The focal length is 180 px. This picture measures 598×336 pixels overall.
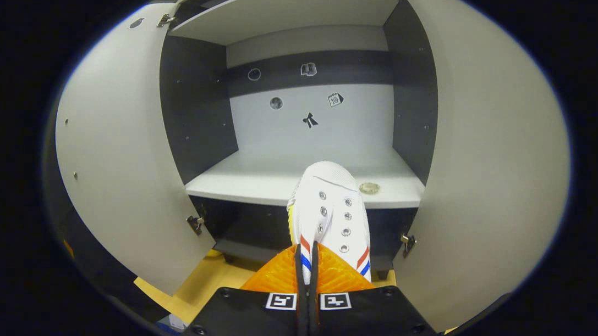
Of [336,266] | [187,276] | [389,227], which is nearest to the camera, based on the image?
[336,266]

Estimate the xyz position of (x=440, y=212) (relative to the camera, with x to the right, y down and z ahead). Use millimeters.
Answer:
(178, 64, 163)

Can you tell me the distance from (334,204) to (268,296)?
0.387ft

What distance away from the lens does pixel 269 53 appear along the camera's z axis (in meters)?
0.409

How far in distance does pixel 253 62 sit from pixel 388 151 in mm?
490

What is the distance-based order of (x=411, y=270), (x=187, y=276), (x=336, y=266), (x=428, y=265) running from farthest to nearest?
(x=187, y=276)
(x=411, y=270)
(x=428, y=265)
(x=336, y=266)

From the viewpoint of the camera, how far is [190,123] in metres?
0.360

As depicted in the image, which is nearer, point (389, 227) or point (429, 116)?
point (429, 116)

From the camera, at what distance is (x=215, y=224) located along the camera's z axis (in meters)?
0.432

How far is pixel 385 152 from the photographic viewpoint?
43.1 cm

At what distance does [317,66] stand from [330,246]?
47.8 cm

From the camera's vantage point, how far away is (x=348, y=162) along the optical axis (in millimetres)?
403

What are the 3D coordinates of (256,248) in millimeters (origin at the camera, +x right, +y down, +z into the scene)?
(-108, 228, 392)

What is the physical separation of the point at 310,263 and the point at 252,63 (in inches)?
22.06

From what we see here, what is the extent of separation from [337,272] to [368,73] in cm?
49.4

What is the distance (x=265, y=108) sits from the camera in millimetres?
500

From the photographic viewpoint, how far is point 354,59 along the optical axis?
37.3 centimetres

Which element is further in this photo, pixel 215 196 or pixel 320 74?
pixel 320 74

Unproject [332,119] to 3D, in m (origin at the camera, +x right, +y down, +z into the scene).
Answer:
(0.092, -0.154, 0.475)

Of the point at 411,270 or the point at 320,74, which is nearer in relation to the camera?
the point at 411,270

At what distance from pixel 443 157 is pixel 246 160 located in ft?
1.497

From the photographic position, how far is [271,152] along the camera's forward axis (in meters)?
0.538

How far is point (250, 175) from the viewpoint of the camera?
15.02 inches
